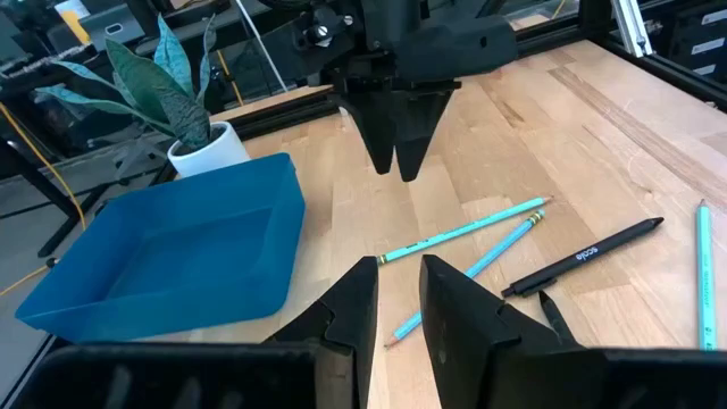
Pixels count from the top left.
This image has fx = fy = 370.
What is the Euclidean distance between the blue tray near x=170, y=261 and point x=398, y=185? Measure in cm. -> 29.1
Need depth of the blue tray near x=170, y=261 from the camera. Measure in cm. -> 44.6
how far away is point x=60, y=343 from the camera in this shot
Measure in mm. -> 381
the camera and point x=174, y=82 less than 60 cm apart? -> Yes.
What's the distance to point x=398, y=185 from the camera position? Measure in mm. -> 434
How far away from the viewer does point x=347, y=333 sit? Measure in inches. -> 2.4
